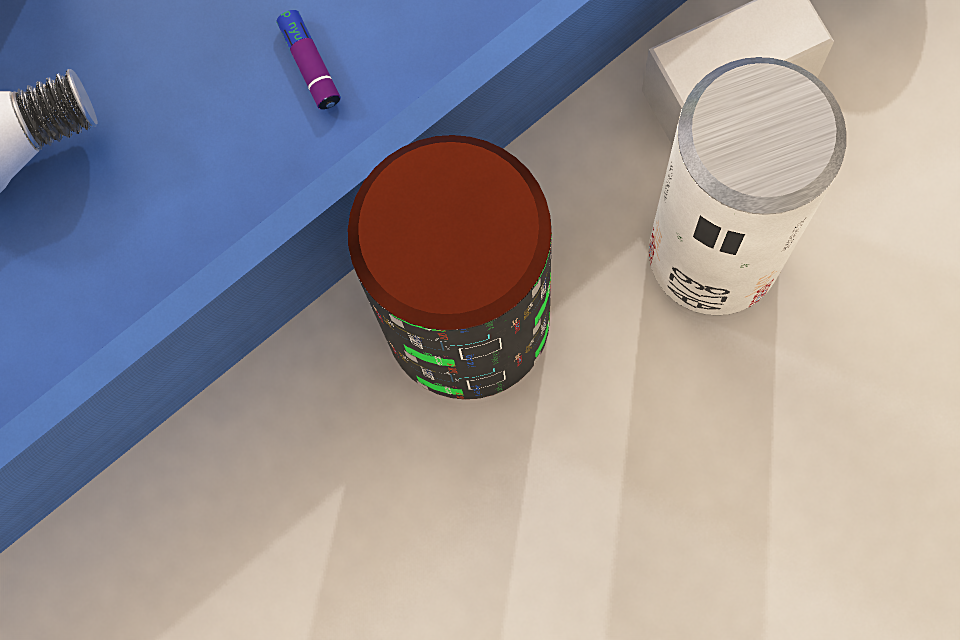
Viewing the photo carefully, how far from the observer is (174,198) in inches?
22.95

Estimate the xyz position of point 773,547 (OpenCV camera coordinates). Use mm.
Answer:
(113, 88, 540)

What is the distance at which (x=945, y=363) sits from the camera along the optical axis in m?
0.56

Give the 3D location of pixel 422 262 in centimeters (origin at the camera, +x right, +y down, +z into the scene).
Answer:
(-1.8, -1.8, 44.7)

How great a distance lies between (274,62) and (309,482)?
0.18 metres

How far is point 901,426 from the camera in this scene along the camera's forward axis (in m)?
0.55

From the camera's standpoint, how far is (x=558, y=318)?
0.57 metres

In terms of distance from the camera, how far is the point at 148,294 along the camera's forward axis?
1.880ft

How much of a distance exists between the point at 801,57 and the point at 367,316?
0.20 m

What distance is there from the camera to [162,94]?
0.59 m

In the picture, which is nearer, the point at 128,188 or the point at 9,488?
the point at 9,488

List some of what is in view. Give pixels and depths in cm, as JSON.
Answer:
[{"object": "can", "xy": [743, 182], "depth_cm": 43.6}]

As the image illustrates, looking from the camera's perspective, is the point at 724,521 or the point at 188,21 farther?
the point at 188,21

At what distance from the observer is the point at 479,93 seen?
0.52 metres

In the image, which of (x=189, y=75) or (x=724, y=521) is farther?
(x=189, y=75)

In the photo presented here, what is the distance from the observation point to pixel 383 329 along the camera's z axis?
502 millimetres

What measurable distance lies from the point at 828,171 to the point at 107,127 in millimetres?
310

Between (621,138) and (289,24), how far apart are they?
0.483 feet
